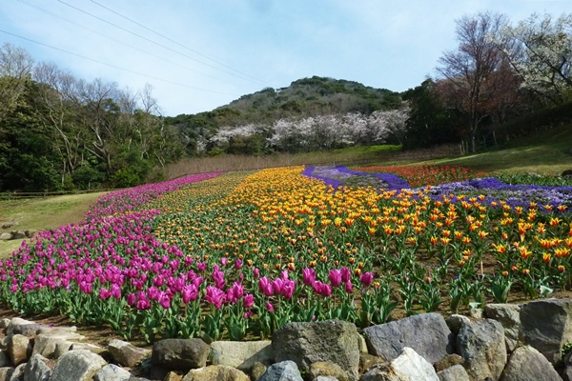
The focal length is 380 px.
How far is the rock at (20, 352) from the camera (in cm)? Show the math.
Edge pixels: (16, 334), (16, 366)
Physical size ~ 35.5 cm
Size in pixels = 366 - 334 = 32 px
Distance from the camera = focal length * physical size / size in pixels = 380 * 35.5 / 32 = 421.6 cm
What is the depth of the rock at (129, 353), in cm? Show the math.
Edge pixels: (108, 343), (148, 356)
Physical size ~ 38.3 cm
Size in pixels = sqrt((148 - 108)**2 + (356 - 343)**2) = 42 px
Distance from the camera = focal length * physical size / size in pixels = 380 * 38.3 / 42 = 346.5 cm
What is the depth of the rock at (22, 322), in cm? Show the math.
Edge pixels: (5, 334), (34, 321)
Physical size ~ 40.6 cm
Size in pixels = sqrt((34 - 5)**2 + (334 - 321)**2) = 32 px
Distance from the camera = focal length * physical size / size in pixels = 380 * 40.6 / 32 = 482.1 cm
